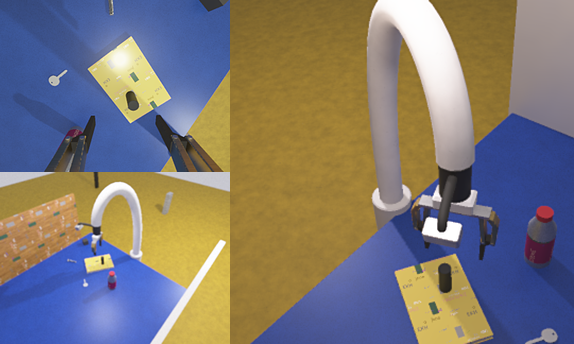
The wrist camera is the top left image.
From the fingertips, how far forward (along the gripper axis) is the cylinder at (132, 101)? Report lengths in cm. 8 cm
sideways and vertical correction to aim the gripper at the key at (56, 78)? Report lengths in cm. left 17 cm; up 2 cm
how far left-right is the cylinder at (132, 101) relative to the hand
Report lengths in cm. right 2 cm
Is the key at (56, 78) beyond where the jaws end up after a 25 cm advance along their pointing direction? (yes/no) no
